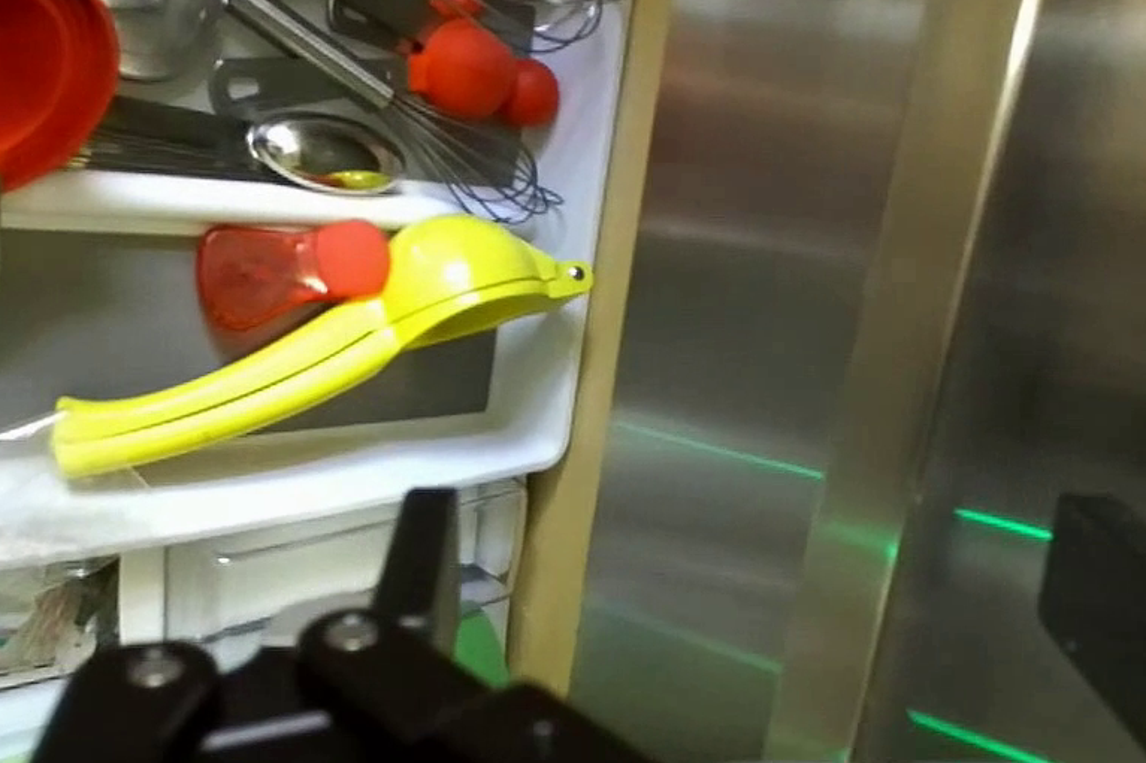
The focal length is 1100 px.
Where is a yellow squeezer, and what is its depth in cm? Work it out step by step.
Position in the image: (469, 281)
Edges: (52, 442), (532, 246)
Span in the image = sqrt((532 - 52)^2 + (442 - 246)^2) = 518 px
Physical span: about 20.7 cm
Depth = focal length * physical span / span in the image = 1100 * 20.7 / 518 = 44.0 cm
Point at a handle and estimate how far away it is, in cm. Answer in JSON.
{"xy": [257, 8], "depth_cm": 41.5}
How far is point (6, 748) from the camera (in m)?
0.394
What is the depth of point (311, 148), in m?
0.451
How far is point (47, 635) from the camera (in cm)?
41.4
